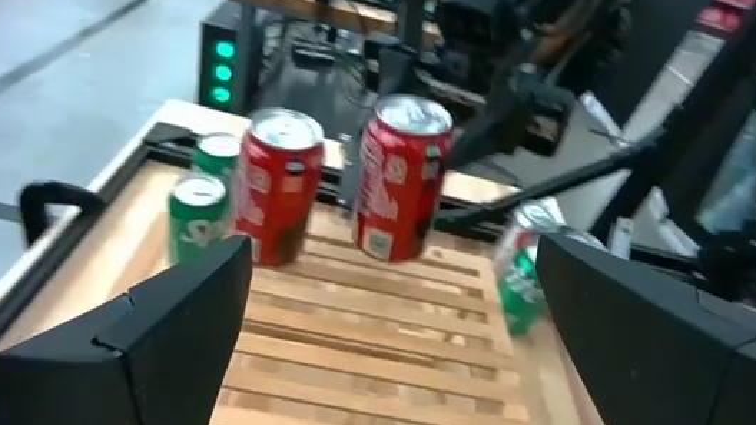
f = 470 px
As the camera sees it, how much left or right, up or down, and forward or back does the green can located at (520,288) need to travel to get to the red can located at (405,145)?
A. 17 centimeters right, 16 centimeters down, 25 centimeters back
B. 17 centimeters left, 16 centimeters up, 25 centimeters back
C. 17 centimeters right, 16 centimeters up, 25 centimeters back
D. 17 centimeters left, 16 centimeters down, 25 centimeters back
B
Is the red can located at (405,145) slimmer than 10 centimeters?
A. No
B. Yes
B
